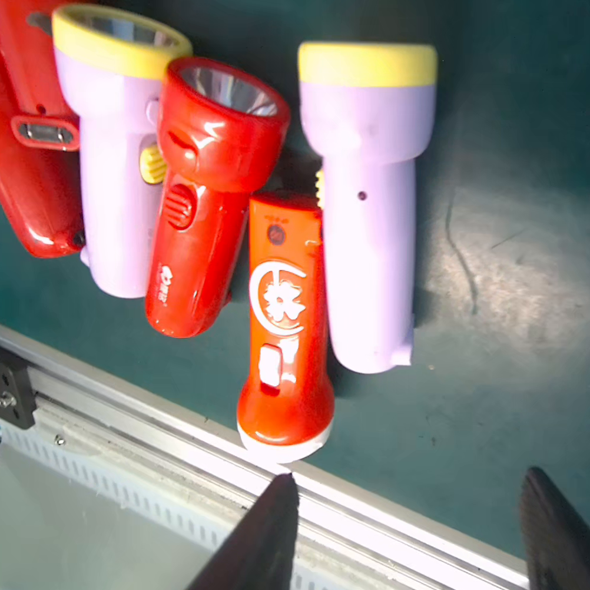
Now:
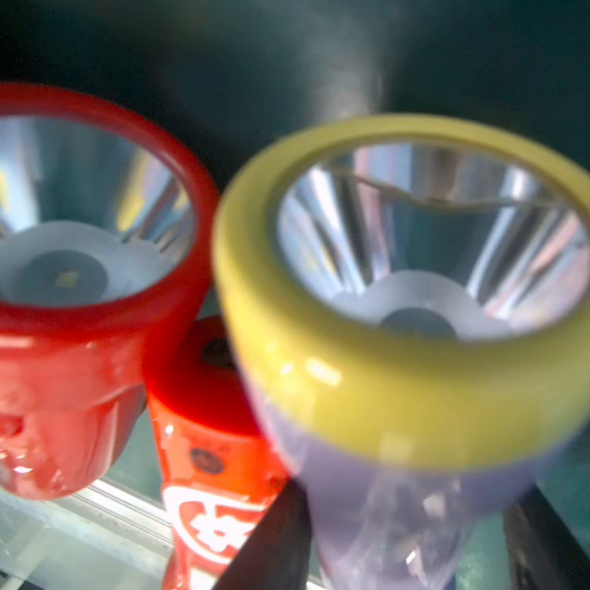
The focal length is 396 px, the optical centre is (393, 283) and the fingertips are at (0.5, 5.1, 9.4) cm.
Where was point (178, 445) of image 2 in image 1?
[261, 227]
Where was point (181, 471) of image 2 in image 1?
[262, 251]
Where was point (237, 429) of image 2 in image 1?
[294, 207]
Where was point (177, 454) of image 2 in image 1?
[260, 236]
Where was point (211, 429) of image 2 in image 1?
[280, 208]
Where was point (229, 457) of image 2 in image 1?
[288, 227]
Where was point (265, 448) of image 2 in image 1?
[307, 219]
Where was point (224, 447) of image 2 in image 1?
[285, 220]
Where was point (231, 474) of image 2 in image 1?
[288, 242]
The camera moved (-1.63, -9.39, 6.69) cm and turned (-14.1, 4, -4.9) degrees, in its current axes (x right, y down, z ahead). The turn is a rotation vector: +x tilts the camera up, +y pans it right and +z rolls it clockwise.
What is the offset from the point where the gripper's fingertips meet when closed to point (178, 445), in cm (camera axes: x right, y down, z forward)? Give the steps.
Same point in image 1: (261, 227)
Lens distortion: small
With the camera's turn undone = (261, 227) rotated by (14.1, -4, 4.9) degrees = (229, 105)
Shift in y = 105 - 445 = -340 px
Pixels from centre = 105 - 283 = -178 px
Depth = (focal length × move down - pixels from centre × move ahead) / shift = (396 × (-9.39) - (-178) × 6.69) / (-340) = (-3718.44 - (-1190.82)) / (-340) = -2527.62 / (-340) = 7.4 cm
Right of the camera ≈ -4.1 cm
Down from the camera ≈ 2.9 cm
From the fingertips = (right, down, depth) - fingertips = (-4.1, 2.9, 7.4) - (0.5, 5.1, 9.4) = (-4.6, -2.2, -2.0) cm
Would closing now pinch that exact spot? no
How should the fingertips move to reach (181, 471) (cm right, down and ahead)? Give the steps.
Same point in image 1: (262, 251)
Lens distortion: small
With the camera's turn undone = (262, 251) rotated by (14.1, -4, 4.9) degrees = (230, 133)
Shift in y = 133 - 471 = -338 px
Pixels from centre = 133 - 283 = -150 px
Depth = (focal length × move down - pixels from centre × move ahead) / shift = (396 × (-9.39) - (-150) × 6.69) / (-338) = (-3718.44 - (-1003.5)) / (-338) = -2714.94 / (-338) = 8.0 cm
Right of the camera ≈ -4.3 cm
Down from the camera ≈ 3.6 cm
From the fingertips = (right, down, depth) - fingertips = (-4.3, 3.6, 8.0) - (0.5, 5.1, 9.4) = (-4.8, -1.5, -1.4) cm
Would closing now pinch that exact spot? no
